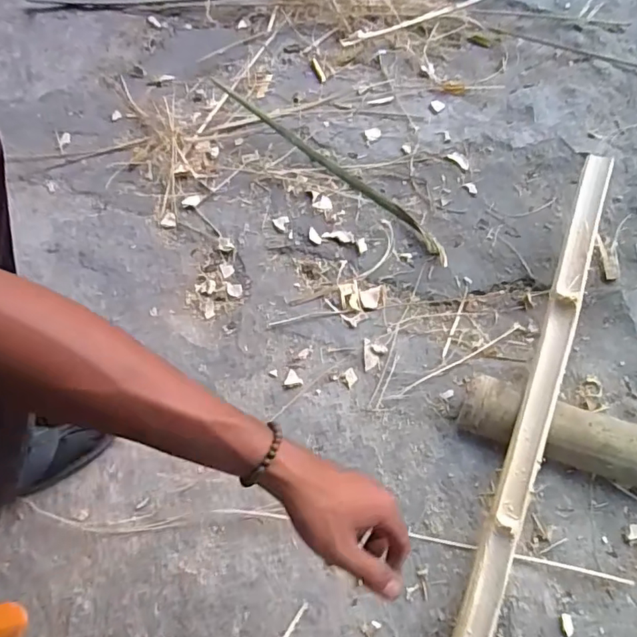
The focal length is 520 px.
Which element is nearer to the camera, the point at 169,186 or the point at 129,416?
the point at 129,416

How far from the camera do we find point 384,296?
744mm

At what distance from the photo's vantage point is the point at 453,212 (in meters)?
0.798

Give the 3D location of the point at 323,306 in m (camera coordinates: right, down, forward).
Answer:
(0.009, -0.018, 0.746)

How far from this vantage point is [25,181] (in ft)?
3.059

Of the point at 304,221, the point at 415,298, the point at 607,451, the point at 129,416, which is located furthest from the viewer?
the point at 304,221

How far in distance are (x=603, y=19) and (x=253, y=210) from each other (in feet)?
2.568

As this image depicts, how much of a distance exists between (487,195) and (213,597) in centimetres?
66.6

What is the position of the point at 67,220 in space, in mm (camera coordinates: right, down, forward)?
(-395, -155, 875)

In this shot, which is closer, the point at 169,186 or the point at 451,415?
the point at 451,415

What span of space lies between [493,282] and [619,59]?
562 mm

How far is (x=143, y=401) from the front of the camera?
0.360 m

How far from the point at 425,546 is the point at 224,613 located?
23.4cm

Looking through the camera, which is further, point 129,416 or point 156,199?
point 156,199

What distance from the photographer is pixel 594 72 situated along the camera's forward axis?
920mm

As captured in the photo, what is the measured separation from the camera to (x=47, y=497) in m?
0.665

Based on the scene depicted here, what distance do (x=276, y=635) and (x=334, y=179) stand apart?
0.631 meters

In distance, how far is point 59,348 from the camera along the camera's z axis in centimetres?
33.8

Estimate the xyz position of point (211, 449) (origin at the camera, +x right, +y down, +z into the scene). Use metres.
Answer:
(-0.075, 0.094, 0.383)

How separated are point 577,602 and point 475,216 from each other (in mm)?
532

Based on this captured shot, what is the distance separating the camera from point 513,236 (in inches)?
30.04

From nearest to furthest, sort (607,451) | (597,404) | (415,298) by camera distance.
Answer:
1. (607,451)
2. (597,404)
3. (415,298)

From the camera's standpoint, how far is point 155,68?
3.398 feet
